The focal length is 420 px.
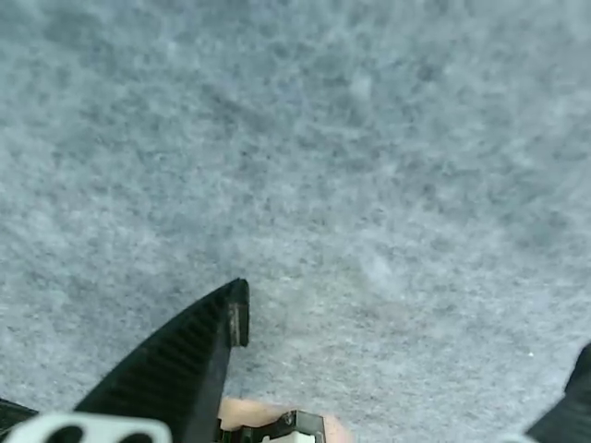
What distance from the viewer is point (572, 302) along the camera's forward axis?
0.13 metres

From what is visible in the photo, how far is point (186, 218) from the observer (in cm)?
11.6

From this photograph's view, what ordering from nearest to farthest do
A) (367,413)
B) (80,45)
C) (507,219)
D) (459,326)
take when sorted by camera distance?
(80,45), (507,219), (459,326), (367,413)

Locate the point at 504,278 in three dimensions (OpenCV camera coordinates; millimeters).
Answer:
(63, 18, 123)

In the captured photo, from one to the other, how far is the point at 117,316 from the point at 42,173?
0.182 ft

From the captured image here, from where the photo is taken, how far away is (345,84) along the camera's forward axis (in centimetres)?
9.2

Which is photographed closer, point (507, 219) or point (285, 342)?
point (507, 219)

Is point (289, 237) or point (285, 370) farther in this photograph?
point (285, 370)

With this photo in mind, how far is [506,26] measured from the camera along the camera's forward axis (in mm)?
84

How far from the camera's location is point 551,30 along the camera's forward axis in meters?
0.08

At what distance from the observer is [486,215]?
0.11m

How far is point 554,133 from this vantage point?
0.316ft

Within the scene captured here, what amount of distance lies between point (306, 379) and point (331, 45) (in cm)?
12.0

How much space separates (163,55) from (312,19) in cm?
3.3

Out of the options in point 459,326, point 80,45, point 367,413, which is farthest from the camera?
point 367,413

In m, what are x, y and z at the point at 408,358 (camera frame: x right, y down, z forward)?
(0.042, 0.049, 0.147)

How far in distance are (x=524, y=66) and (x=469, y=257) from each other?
53mm

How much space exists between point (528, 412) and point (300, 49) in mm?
159

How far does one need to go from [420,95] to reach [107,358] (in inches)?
5.51

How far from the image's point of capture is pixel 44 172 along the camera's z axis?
4.34 inches

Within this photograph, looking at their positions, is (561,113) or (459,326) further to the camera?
(459,326)

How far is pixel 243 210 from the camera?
4.48 inches

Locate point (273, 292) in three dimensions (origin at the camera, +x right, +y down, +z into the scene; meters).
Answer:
(-0.005, 0.023, 0.132)
